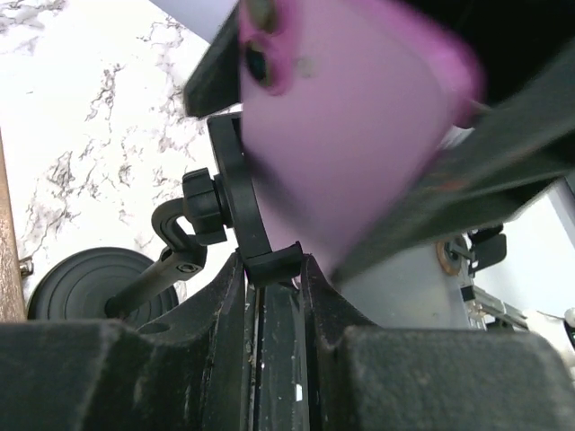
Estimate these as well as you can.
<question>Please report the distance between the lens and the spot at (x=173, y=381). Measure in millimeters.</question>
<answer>53 millimeters</answer>
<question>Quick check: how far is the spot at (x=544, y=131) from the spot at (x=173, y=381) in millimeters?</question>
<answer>87 millimeters</answer>
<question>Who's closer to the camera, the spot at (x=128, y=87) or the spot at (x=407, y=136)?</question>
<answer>The spot at (x=407, y=136)</answer>
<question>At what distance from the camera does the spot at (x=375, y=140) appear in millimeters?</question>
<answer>88 millimeters</answer>
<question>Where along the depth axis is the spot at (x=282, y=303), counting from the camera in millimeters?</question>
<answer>416 millimeters</answer>
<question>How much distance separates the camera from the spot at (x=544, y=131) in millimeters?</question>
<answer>74 millimeters</answer>
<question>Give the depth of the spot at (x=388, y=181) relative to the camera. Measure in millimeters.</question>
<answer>91 millimeters</answer>
